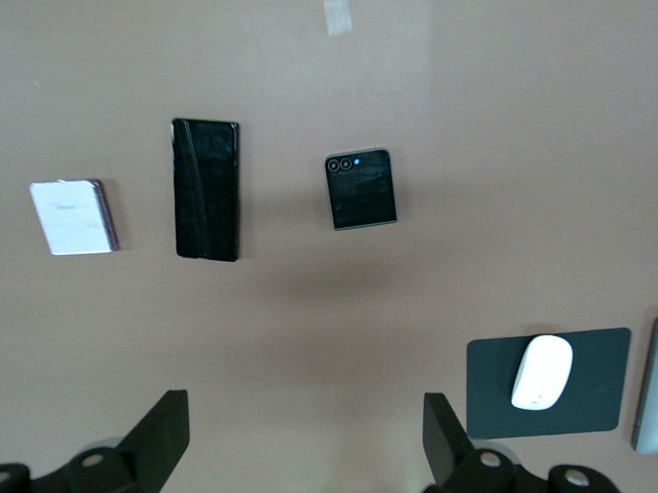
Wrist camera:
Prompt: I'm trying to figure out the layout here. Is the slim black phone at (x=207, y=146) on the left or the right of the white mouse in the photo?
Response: left

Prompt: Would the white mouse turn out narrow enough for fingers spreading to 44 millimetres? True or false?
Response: false

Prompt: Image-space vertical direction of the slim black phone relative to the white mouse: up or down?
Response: up

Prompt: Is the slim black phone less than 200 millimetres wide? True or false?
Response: true

